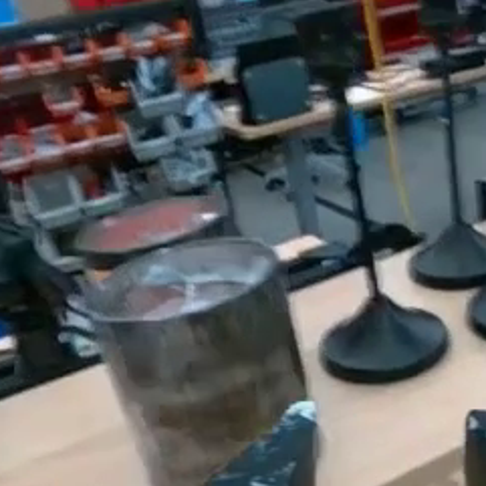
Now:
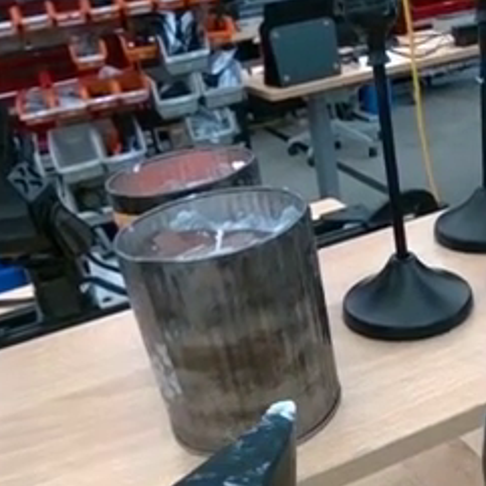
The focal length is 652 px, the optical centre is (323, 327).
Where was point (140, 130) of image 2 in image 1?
[117, 173]
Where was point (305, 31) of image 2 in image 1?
[277, 70]
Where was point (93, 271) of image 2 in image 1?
[71, 319]
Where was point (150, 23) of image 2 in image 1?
[123, 69]
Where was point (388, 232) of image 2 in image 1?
[362, 274]
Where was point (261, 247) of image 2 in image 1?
[233, 301]
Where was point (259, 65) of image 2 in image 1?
[233, 105]
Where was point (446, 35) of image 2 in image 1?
[415, 69]
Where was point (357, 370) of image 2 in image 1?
[337, 415]
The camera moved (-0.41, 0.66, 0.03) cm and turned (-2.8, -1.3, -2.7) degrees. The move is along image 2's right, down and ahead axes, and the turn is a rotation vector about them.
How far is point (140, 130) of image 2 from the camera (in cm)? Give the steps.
Match in image 1: (117, 173)
Lens distortion: small
With the camera's turn undone = (117, 173) rotated by (2.8, 1.3, 2.7) degrees = (139, 131)
Disparity in x = 139 - 140 = -1 px, too small to triangulate
Depth by eye ~ 230.5 cm
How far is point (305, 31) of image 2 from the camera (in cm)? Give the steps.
Match in image 1: (277, 70)
Lens distortion: small
With the camera's turn undone = (277, 70) rotated by (2.8, 1.3, 2.7) degrees = (304, 31)
Disparity in x = 304 - 305 = -1 px, too small to triangulate
Depth by eye ~ 223.3 cm
